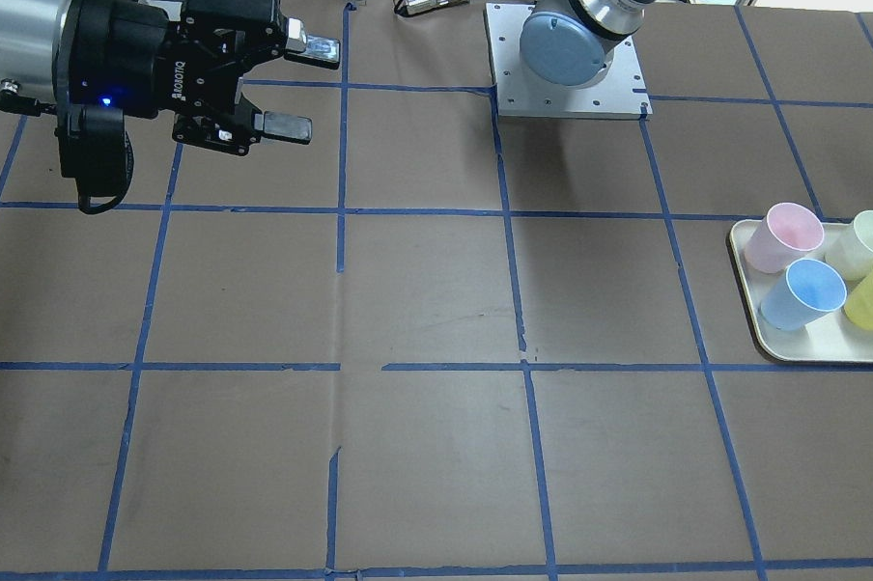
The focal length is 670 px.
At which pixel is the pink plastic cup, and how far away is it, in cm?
(785, 232), 93.7 cm
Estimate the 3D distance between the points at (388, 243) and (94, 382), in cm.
41.9
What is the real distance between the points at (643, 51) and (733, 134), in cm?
21.0
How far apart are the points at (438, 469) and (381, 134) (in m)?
0.513
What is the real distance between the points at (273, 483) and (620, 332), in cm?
48.5
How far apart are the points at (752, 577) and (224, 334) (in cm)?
68.0
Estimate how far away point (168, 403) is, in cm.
82.2
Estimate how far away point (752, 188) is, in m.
1.023
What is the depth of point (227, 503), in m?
0.766
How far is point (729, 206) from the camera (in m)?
1.000
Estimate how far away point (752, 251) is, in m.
0.933
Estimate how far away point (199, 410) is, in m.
0.822
